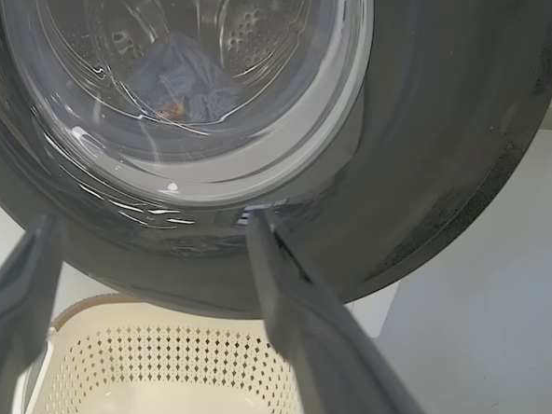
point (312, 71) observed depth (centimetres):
43
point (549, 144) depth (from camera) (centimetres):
128
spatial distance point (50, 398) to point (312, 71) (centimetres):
43
